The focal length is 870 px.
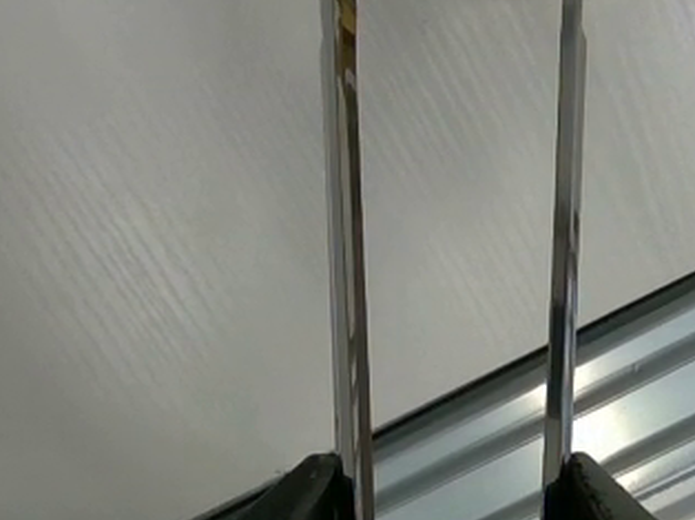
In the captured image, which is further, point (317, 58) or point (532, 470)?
point (532, 470)

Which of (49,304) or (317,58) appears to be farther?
(49,304)

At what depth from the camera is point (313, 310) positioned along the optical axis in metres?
0.299

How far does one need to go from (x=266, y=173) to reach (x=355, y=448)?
0.337 ft

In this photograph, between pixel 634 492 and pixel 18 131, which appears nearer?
pixel 18 131

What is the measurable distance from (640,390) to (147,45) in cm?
20.1

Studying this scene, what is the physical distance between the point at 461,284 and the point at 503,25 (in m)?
0.084

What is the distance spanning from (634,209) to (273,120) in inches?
4.76

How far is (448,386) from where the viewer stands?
1.001 feet

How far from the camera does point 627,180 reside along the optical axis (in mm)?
281

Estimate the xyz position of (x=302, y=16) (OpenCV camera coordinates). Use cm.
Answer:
(-1.3, -7.3, 27.3)

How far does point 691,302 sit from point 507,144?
0.282 ft

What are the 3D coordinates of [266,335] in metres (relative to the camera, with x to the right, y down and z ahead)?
(-0.027, 0.026, 0.303)

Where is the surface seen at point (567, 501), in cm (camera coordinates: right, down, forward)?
(3.6, 3.9, 13.6)

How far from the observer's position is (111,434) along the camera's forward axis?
1.037 ft

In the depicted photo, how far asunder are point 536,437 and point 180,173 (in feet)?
0.505

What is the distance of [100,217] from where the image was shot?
0.294 m

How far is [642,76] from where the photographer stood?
27.2cm

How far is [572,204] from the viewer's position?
0.283m

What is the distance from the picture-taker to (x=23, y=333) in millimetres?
307

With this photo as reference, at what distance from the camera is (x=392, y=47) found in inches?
10.79
